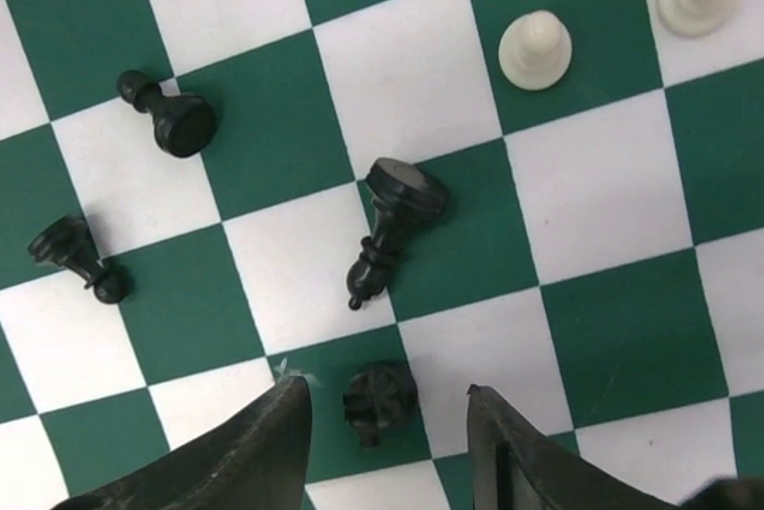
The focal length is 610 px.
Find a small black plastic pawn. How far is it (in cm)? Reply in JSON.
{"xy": [61, 247], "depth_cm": 15.2}
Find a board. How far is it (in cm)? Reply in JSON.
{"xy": [688, 271], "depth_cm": 14.4}
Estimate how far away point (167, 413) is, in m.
0.170
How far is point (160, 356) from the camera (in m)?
0.167
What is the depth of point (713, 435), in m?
0.152
